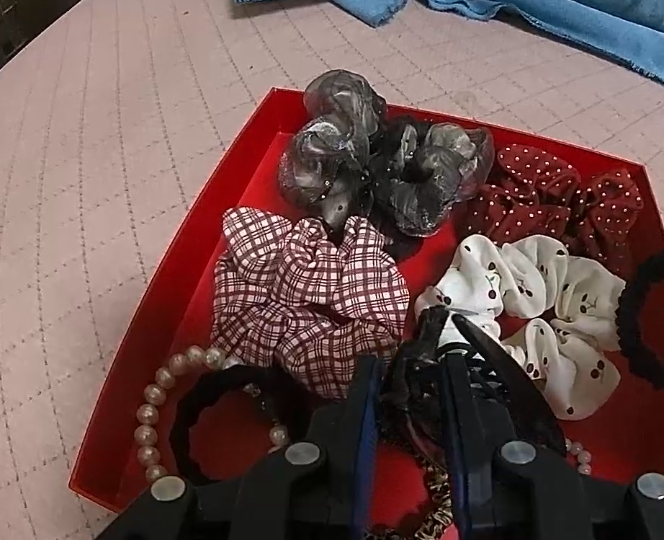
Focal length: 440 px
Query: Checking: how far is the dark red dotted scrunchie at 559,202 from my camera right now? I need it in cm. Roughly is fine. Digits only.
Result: 21
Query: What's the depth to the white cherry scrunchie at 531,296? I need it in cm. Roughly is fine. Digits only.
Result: 17
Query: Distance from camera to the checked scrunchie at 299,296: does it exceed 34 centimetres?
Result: Nope.
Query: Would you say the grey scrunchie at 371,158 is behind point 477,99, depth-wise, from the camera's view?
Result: Nope.
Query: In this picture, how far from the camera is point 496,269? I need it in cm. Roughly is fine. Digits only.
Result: 18
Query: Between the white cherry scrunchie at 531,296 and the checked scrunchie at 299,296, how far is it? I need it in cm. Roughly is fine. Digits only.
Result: 9
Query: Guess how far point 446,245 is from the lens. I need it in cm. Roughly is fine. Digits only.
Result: 22
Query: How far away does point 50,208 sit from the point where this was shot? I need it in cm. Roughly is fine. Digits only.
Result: 25
